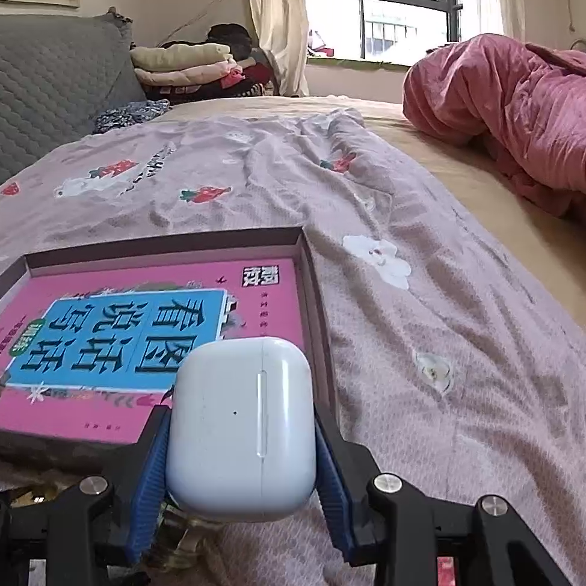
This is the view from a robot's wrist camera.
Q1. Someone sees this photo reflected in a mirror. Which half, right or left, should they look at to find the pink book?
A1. right

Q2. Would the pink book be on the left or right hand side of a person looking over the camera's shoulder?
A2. left

